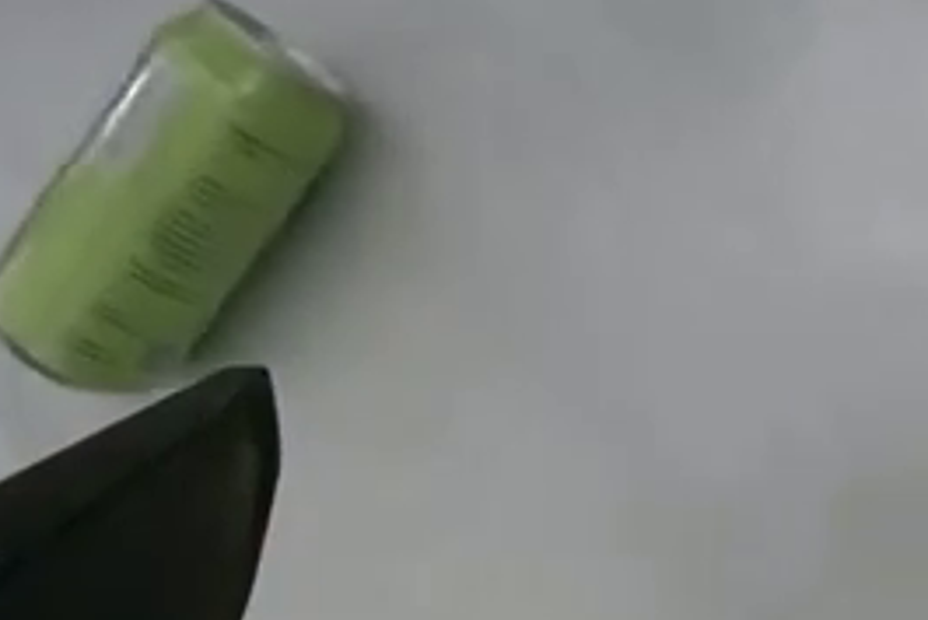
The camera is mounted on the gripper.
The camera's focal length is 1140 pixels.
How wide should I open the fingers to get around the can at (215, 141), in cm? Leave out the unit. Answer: 6.2
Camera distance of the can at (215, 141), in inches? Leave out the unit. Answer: 13.1
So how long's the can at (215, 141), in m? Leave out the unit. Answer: 0.122
